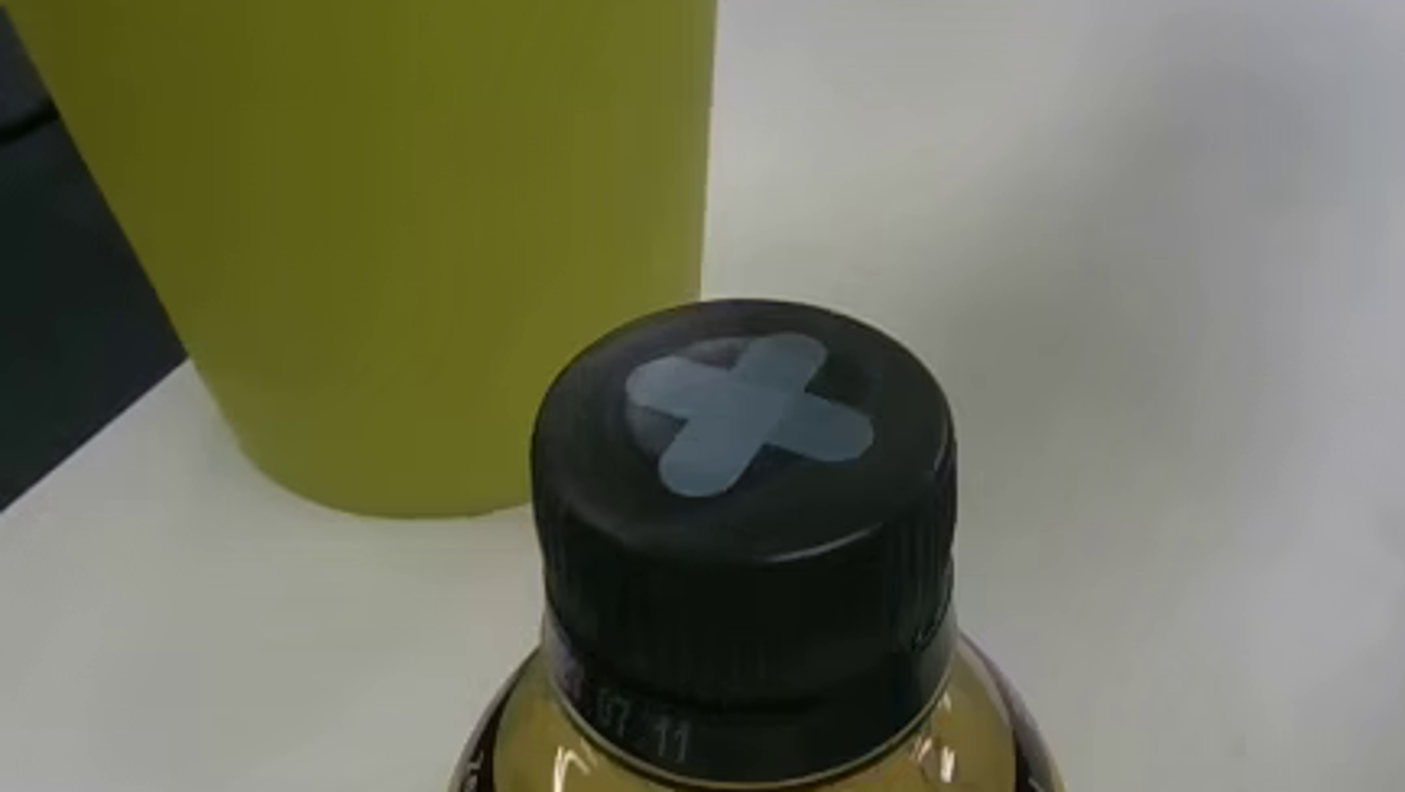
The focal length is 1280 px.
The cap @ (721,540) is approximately 3 cm in width.
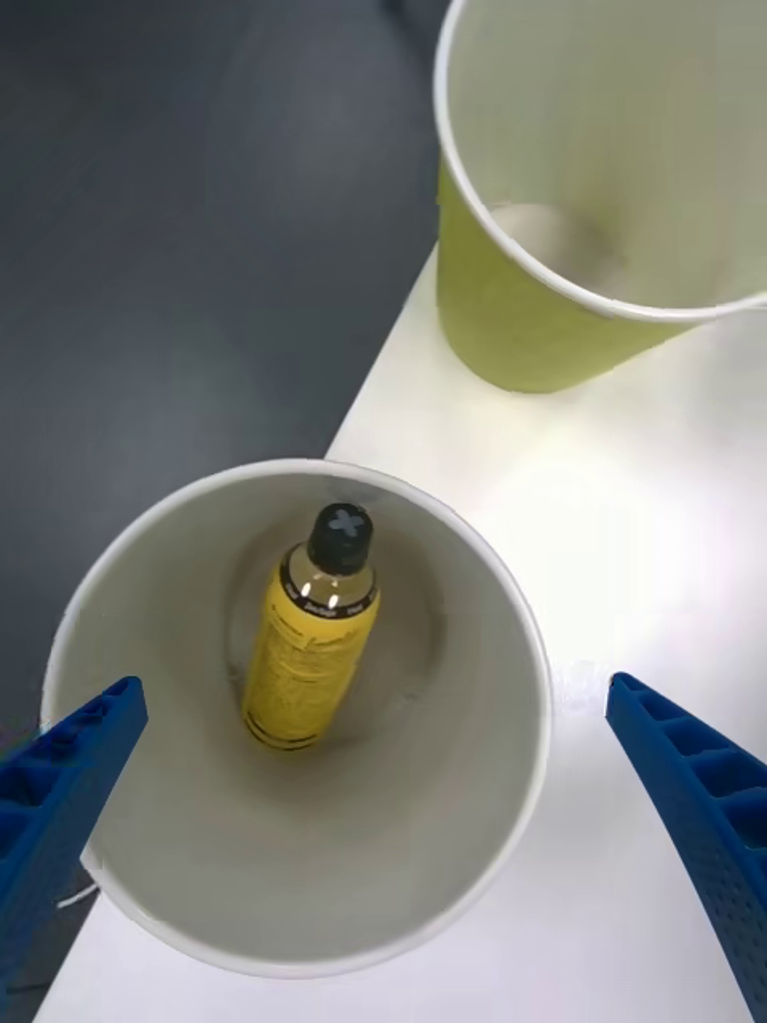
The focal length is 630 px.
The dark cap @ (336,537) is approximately 3 cm in width.
